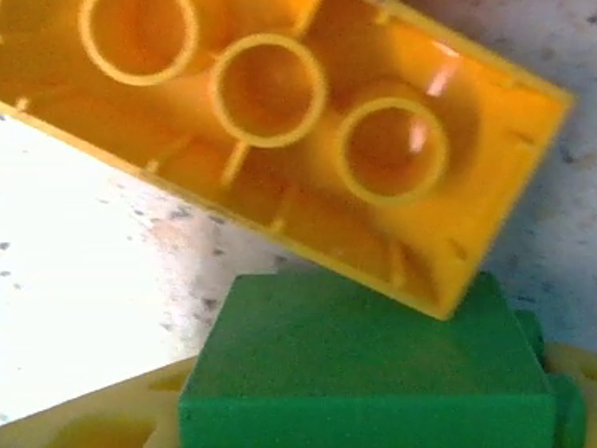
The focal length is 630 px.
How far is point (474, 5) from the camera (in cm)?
9.2
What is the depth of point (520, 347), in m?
0.073
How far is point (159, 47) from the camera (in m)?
0.081
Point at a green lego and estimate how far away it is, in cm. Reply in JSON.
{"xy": [336, 407], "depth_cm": 6.3}
